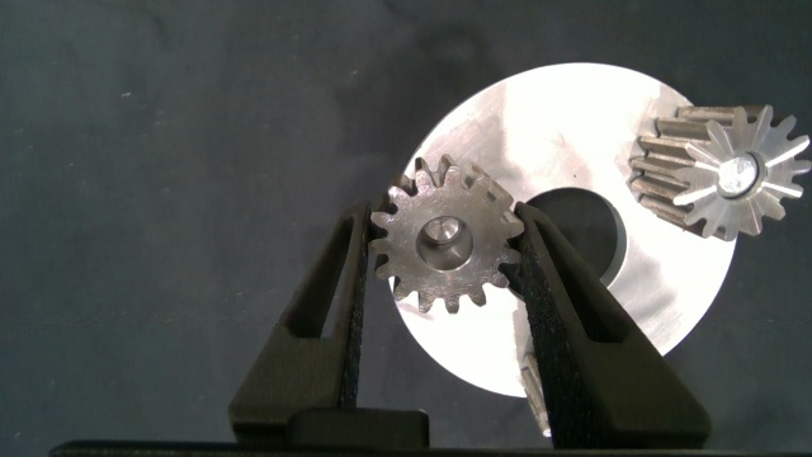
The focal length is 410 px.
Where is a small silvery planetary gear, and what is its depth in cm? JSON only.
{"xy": [470, 230], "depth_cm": 11.1}
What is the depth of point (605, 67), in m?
0.142
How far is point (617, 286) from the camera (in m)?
0.165
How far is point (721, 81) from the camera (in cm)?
15.1
